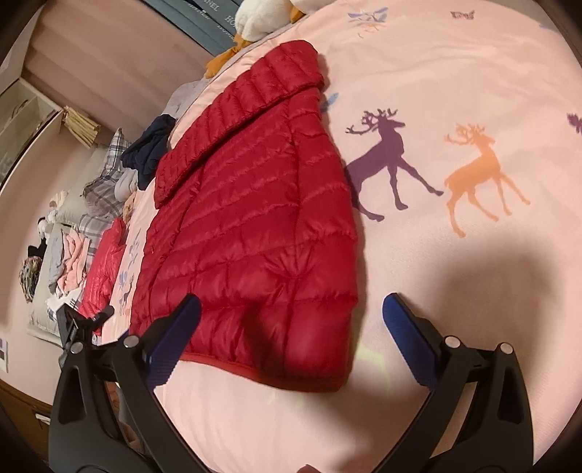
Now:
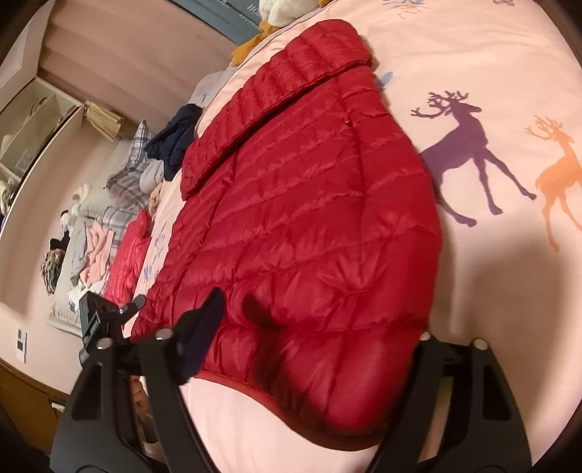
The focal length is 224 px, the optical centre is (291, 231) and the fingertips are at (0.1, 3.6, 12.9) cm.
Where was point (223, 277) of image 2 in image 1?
[188, 271]
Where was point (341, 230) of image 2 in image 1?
[281, 233]
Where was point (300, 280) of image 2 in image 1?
[250, 269]
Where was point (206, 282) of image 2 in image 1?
[175, 276]
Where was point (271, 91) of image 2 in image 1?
[234, 111]
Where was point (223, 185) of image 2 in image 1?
[191, 195]
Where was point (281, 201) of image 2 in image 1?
[235, 207]
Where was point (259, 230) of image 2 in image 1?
[217, 231]
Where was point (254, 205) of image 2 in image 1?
[214, 211]
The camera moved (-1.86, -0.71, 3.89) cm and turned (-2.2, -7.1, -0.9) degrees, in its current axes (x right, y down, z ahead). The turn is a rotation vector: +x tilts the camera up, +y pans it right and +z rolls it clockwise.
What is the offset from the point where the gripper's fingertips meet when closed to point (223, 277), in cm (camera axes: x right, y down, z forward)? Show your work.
Same point in image 1: (188, 271)
Lens distortion: small
With the camera's turn undone = (188, 271) rotated by (2.2, 7.1, 0.9) degrees = (220, 259)
Disparity in y = 259 − 277 = -18 px
Pixels from centre = 259 − 231 = 28 px
Depth = (focal length × move down − pixels from centre × move ahead) / disparity = (224 × (-0.71) − 28 × 3.89) / (-18) = (-159.04 − 108.92) / (-18) = -267.96 / (-18) = 14.9 cm
Right of the camera ≈ -4.7 cm
Down from the camera ≈ 3.2 cm
From the fingertips = (right, down, depth) − fingertips = (-4.7, 3.2, 14.9) − (0.1, 3.6, 12.9) = (-4.8, -0.4, 2.0) cm
Between the fingers? no
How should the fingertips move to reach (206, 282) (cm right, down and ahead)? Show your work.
Same point in image 1: (175, 276)
Lens distortion: too large to triangulate
Depth by eye ≈ 16.9 cm
Right of the camera ≈ -6.9 cm
Down from the camera ≈ 4.1 cm
From the fingertips = (right, down, depth) − fingertips = (-6.9, 4.1, 16.9) − (0.1, 3.6, 12.9) = (-7.0, 0.5, 4.0) cm
Between the fingers? no
